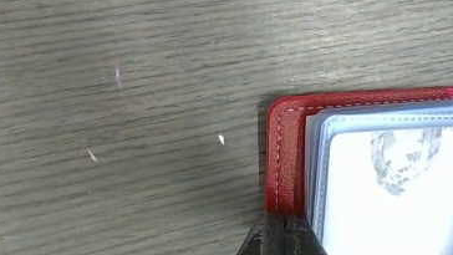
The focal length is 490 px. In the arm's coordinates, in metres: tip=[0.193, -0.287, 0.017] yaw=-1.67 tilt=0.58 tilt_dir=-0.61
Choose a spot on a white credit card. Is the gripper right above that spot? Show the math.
White credit card: at (406, 189)
Spot straight below the gripper: (278, 219)
Gap right in the picture ≈ 0.037 m
Gap up in the picture ≈ 0.011 m
Picture right, in the arm's axes = (cos(yaw), sin(yaw)) = (cos(-1.67), sin(-1.67)) = (-0.099, -0.995)
Picture up, in the arm's axes = (-sin(yaw), cos(yaw)) = (0.995, -0.099)
Move = gap right * picture right + gap up * picture up = 0.037 * (-0.099, -0.995) + 0.011 * (0.995, -0.099) = (0.007, -0.038) m
Goal = tip + move = (0.193, -0.287) + (0.007, -0.038) = (0.200, -0.325) m
Length of the move = sqrt(0.007^2 + (-0.038)^2) = 0.039 m
Lined up (within 0.02 m)? 0.039 >= 0.02, so no
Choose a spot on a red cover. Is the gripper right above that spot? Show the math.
Red cover: at (289, 112)
Spot straight below the gripper: (278, 219)
Gap right in the picture ≈ 0.003 m
Gap up in the picture ≈ 0.035 m
Picture right, in the arm's axes = (cos(yaw), sin(yaw)) = (cos(-1.67), sin(-1.67)) = (-0.099, -0.995)
Picture up, in the arm's axes = (-sin(yaw), cos(yaw)) = (0.995, -0.099)
Move = gap right * picture right + gap up * picture up = 0.003 * (-0.099, -0.995) + 0.035 * (0.995, -0.099) = (0.035, -0.006) m
Goal = tip + move = (0.193, -0.287) + (0.035, -0.006) = (0.228, -0.293) m
Length of the move = sqrt(0.035^2 + (-0.006)^2) = 0.036 m
Lined up (within 0.02 m)? 0.036 >= 0.02, so no
